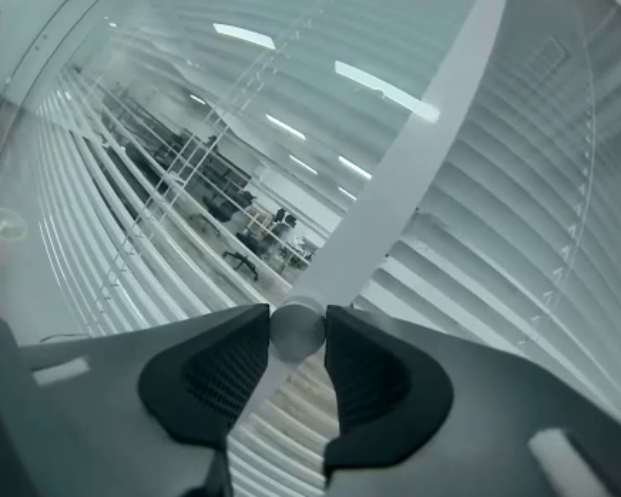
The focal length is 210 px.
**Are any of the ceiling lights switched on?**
Yes, several long ceiling lights are glowing.

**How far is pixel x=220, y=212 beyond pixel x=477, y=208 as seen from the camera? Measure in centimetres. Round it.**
About 4 centimeters.

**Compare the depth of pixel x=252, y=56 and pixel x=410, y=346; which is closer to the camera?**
Pixel x=410, y=346.

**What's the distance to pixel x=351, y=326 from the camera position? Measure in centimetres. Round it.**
About 9 centimeters.

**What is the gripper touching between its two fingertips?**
A small round grey knob

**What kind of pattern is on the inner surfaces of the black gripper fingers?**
A grid-like texture

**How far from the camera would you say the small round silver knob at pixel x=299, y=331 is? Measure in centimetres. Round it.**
About 11 centimeters.

